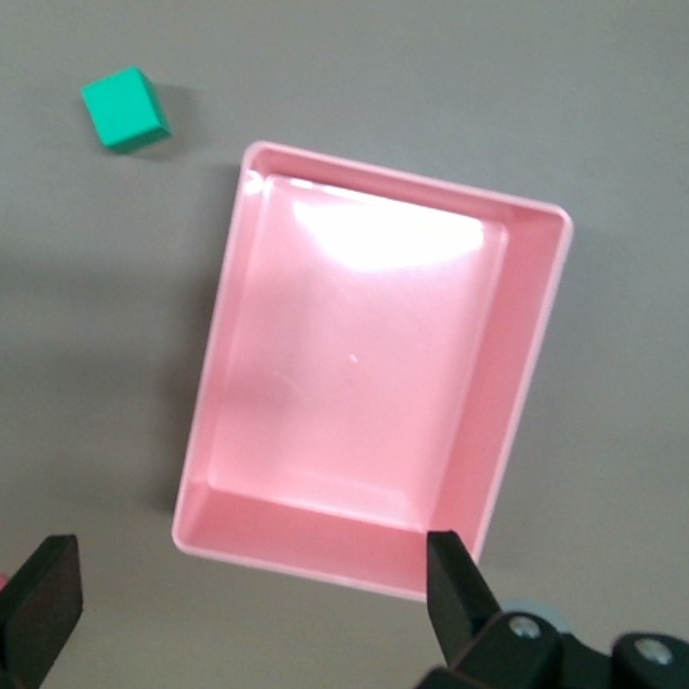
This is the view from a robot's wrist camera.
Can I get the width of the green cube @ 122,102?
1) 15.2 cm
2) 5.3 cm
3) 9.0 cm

2

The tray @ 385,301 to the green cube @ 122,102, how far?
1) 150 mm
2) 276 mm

2

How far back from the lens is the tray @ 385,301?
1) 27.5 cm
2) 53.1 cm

2

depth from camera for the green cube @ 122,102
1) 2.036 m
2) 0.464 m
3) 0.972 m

2

